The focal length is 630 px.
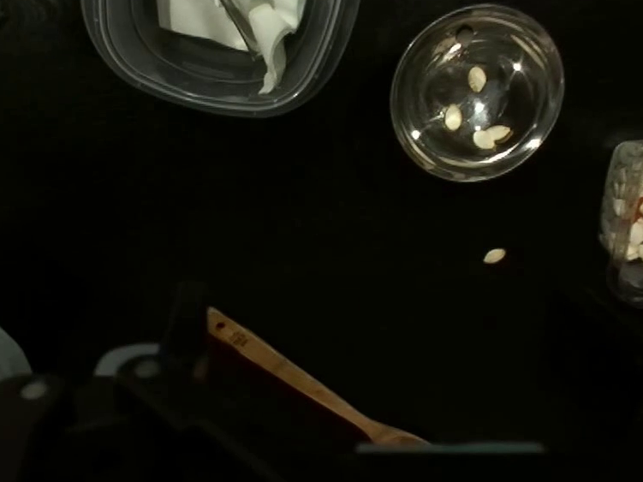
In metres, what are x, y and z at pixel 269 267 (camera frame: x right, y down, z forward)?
(-0.047, 0.023, 0.552)

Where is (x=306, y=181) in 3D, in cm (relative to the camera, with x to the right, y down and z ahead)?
(-1.4, -5.0, 52.8)

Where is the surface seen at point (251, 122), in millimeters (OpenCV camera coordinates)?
(-57, -95, 504)

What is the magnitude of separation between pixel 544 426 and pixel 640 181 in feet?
0.845

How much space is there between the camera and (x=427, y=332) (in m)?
0.592

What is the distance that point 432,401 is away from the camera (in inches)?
24.41

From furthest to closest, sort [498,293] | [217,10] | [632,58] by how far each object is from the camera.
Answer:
1. [498,293]
2. [632,58]
3. [217,10]

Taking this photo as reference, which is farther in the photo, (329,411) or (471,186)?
(329,411)

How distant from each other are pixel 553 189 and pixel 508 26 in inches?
6.67

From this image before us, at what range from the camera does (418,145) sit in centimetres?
47.2

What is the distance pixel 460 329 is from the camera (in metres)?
0.595

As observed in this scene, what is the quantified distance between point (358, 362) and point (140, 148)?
280 mm

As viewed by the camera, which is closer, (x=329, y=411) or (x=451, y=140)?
(x=451, y=140)

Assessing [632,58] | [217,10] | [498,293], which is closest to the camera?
[217,10]

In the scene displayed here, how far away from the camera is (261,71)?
0.452 m

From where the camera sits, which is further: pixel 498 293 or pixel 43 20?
pixel 498 293

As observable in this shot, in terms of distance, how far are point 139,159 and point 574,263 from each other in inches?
15.25

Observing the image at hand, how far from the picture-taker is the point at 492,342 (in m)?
0.602

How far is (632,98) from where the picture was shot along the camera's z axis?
53.2 centimetres

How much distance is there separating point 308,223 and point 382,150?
3.40 inches

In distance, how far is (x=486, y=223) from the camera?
559 millimetres

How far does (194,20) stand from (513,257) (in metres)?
0.336

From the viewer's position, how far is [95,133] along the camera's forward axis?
0.491 meters
